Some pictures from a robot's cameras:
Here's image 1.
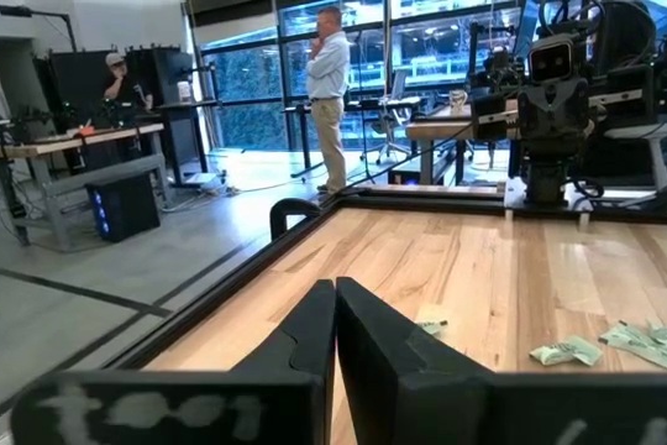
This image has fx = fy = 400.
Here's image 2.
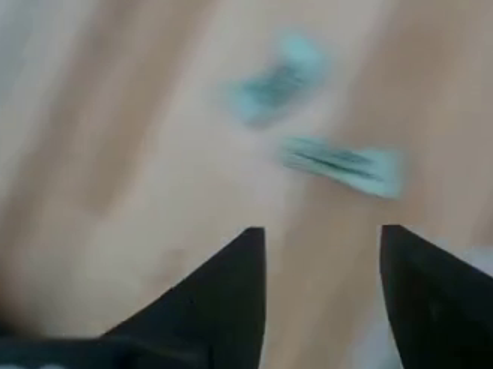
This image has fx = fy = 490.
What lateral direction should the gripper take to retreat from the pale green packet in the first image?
left
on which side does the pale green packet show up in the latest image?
right
